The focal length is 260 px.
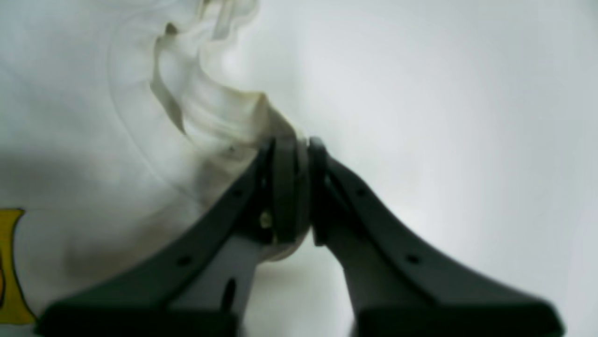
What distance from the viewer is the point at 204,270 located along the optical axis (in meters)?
0.057

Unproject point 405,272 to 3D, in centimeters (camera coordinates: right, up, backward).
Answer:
(2.3, -2.2, -5.5)

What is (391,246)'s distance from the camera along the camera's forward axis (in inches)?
2.45

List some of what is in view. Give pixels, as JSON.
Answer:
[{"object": "t-shirt", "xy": [220, 117]}]

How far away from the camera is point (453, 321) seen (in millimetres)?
38

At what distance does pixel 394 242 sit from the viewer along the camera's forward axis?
0.208 ft

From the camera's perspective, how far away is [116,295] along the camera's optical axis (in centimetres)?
4.9

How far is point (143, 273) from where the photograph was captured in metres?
0.054

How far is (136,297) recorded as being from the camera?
0.158 feet

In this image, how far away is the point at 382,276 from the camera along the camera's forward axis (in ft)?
0.204
